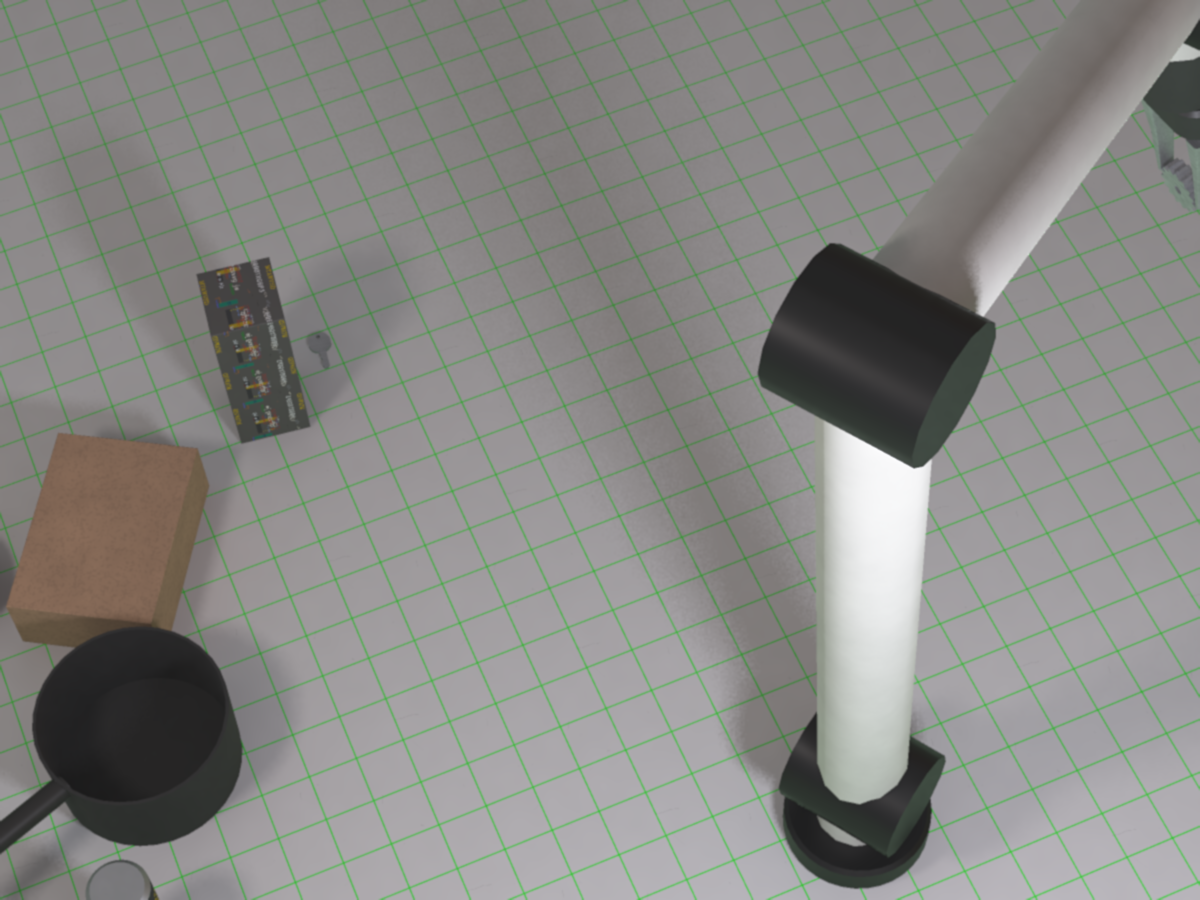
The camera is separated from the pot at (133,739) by 2.30 metres.
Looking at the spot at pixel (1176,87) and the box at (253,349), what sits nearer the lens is the spot at pixel (1176,87).
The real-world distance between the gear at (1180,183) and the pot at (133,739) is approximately 1.03 metres.
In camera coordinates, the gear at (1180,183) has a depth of 2.10 metres.
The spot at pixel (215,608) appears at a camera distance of 2.37 metres.
